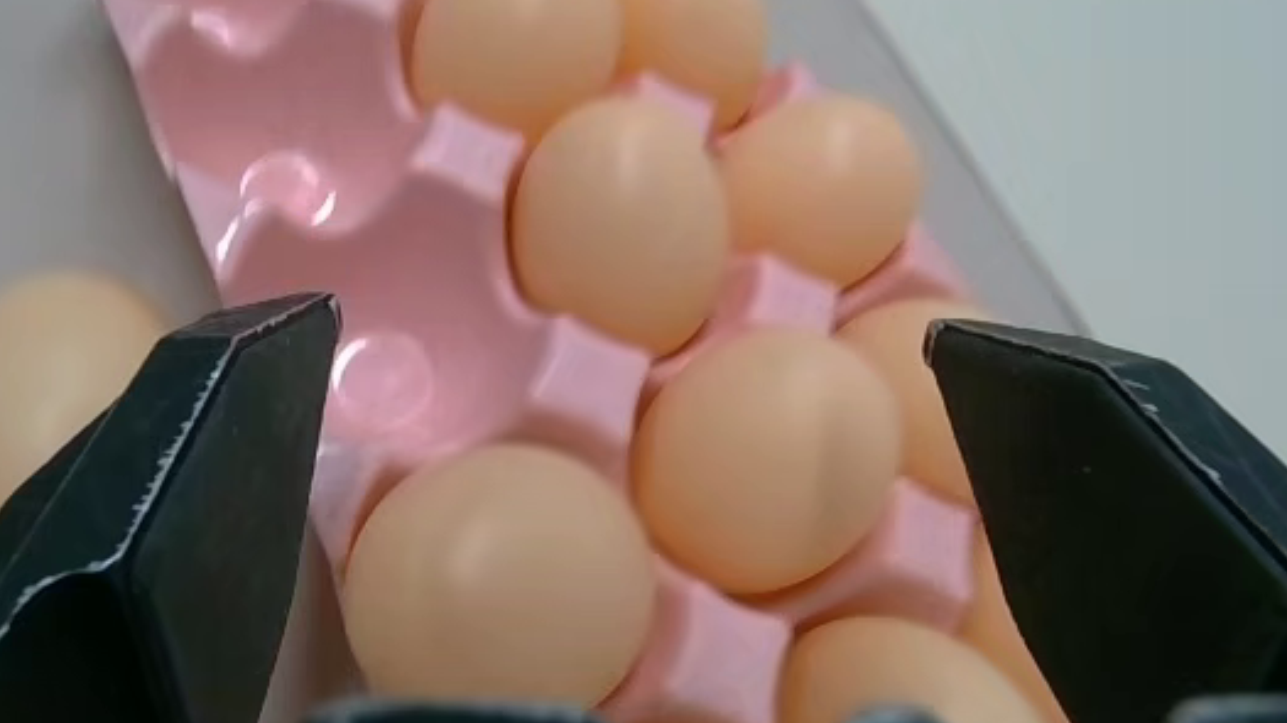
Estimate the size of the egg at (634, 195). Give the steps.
Physical size ≈ 4.1 cm
Endpoints: (584, 320), (670, 106)
Size in the image = sqrt((670 - 584)^2 + (320 - 106)^2) = 231 px
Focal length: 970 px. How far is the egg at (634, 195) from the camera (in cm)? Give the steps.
Distance from the camera = focal length * physical size / size in the image = 970 * 4.1 / 231 = 17.2 cm
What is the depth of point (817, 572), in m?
0.149
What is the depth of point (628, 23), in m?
0.197
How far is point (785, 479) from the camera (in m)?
0.144
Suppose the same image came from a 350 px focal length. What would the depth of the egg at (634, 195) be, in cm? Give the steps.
Distance from the camera = focal length * physical size / size in the image = 350 * 4.1 / 231 = 6.2 cm
